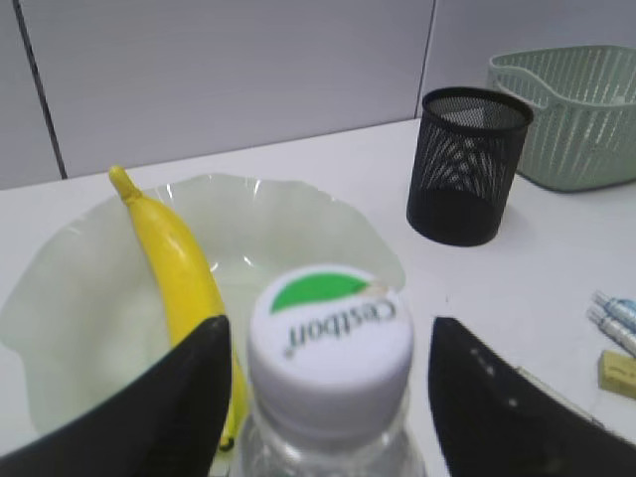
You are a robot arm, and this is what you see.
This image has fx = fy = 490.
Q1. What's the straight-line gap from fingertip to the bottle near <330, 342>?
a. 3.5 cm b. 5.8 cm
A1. a.

